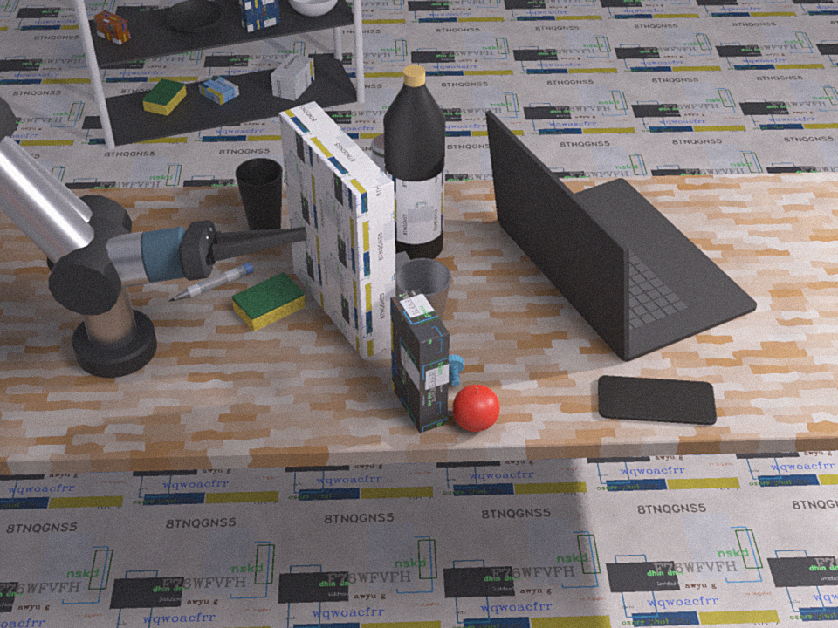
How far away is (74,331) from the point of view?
1646 mm

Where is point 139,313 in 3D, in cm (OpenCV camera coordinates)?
(-39.4, -0.1, 166.9)

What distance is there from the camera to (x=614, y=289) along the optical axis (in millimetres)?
1564

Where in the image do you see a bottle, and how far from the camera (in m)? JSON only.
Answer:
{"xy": [416, 166], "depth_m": 1.674}

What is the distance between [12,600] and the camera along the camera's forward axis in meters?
2.132

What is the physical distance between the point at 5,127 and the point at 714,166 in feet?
6.840

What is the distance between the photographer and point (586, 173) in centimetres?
305.8

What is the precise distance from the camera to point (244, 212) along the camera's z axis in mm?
1890

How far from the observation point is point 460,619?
2104mm

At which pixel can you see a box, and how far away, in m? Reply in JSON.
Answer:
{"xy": [420, 360], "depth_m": 1.459}

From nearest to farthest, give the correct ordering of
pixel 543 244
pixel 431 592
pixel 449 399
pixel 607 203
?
pixel 449 399, pixel 543 244, pixel 607 203, pixel 431 592

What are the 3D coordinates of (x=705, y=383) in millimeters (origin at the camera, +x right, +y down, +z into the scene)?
(389, 94, 1609)

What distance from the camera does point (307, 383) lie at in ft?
5.314

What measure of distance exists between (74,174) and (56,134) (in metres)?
0.195

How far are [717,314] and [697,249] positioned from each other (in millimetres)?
143

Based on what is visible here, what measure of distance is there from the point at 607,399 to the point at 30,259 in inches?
35.19

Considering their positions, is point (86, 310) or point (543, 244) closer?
point (86, 310)

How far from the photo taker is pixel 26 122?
3.222m

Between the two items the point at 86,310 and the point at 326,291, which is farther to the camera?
the point at 326,291
